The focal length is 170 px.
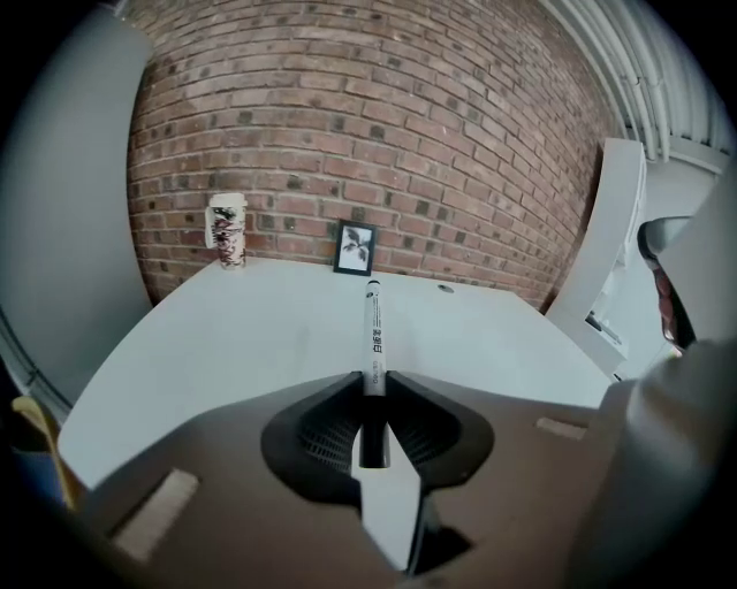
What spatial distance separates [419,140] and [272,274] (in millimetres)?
545

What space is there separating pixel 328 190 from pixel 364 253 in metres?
0.204

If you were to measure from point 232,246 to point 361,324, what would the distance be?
1.197 ft

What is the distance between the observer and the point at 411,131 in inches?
14.73

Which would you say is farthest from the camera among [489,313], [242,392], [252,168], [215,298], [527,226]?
[527,226]

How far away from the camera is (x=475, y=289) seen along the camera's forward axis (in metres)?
0.631

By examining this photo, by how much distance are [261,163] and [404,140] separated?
0.390 m

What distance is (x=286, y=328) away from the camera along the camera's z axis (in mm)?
273

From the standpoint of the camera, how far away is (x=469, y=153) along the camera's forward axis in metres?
0.419

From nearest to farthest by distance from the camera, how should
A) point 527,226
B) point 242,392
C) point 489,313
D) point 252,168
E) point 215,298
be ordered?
point 242,392
point 215,298
point 252,168
point 489,313
point 527,226

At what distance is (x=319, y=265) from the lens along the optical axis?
519mm

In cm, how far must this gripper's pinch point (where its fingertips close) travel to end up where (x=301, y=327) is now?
21.7

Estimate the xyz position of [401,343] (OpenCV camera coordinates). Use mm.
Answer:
(53, 93, 301)

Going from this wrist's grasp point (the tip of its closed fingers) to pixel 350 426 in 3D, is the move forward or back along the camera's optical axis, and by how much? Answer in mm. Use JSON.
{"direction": "back", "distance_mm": 24}

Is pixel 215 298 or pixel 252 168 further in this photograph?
pixel 252 168

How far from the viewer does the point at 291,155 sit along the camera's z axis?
14.28 inches

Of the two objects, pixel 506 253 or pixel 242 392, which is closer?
pixel 242 392

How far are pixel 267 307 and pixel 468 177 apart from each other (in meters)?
0.664

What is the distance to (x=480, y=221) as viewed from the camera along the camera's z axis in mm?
546

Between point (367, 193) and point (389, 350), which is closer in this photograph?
point (389, 350)

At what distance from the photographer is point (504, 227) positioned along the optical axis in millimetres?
573

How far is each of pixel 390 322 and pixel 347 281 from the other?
0.183 metres

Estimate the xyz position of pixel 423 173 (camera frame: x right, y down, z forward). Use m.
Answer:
(0.150, -0.346, 0.440)

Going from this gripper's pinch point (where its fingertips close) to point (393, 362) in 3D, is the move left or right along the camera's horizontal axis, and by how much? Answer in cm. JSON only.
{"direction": "right", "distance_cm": 2.6}

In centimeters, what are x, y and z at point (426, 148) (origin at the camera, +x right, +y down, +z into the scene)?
(15.7, -40.8, 40.4)

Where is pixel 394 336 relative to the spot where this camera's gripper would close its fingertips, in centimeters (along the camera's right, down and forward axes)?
(3.4, 3.0, 20.4)

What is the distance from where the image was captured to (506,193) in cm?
50.2
